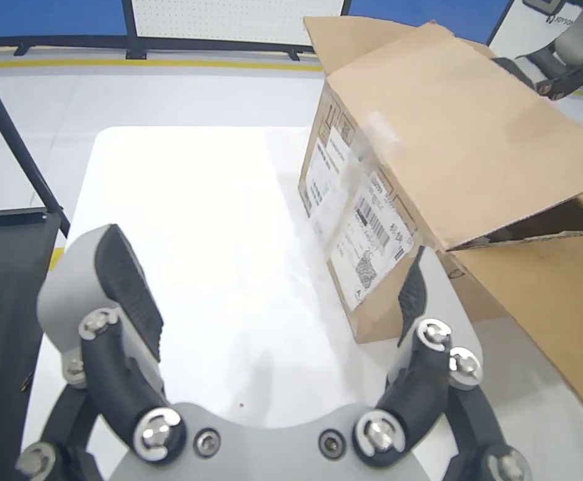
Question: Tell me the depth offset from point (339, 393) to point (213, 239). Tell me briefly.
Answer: Close to 8.0 centimetres.

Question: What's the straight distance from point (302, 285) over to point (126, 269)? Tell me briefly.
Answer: Just about 25.6 centimetres.

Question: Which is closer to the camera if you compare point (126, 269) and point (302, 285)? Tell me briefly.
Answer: Point (126, 269).

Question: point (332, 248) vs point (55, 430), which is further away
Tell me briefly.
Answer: Point (332, 248).

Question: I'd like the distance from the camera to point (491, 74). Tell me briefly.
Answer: It's roughly 24.4 centimetres from the lens.

